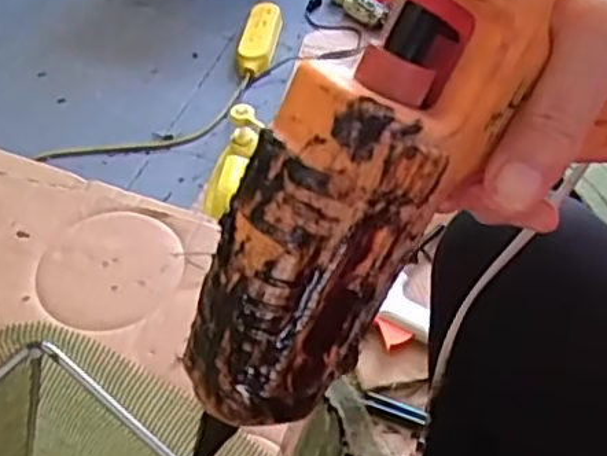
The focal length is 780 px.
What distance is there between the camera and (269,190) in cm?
19.5

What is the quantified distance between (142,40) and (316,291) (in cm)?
133.4

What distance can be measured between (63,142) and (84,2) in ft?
1.348

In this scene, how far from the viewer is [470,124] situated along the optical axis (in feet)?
0.664

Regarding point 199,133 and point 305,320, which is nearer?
point 305,320

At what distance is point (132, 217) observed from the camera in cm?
65.2

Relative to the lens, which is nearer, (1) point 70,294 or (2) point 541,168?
(2) point 541,168

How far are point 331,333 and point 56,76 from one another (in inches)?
50.70

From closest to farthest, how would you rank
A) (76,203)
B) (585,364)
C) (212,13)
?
1. (585,364)
2. (76,203)
3. (212,13)

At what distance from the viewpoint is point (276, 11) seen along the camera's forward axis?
4.764ft

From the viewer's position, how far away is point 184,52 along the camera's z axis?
1420 mm

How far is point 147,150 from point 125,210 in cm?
59.3

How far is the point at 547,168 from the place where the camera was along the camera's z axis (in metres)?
0.208

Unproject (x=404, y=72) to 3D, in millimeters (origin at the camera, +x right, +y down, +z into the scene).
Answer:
(25, -39, 194)

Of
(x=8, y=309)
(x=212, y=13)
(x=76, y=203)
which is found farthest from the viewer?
(x=212, y=13)

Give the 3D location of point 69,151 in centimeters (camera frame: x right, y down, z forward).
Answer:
(-37.1, -12.1, 123.0)

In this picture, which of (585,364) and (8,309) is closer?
(585,364)

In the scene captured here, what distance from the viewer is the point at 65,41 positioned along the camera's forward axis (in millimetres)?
1457

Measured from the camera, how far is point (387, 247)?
20.9 centimetres

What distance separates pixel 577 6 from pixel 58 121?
1.203m

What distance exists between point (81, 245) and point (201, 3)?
1.014 m

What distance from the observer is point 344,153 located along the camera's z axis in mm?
187

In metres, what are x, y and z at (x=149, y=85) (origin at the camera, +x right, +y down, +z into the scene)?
(-0.271, -0.249, 1.365)
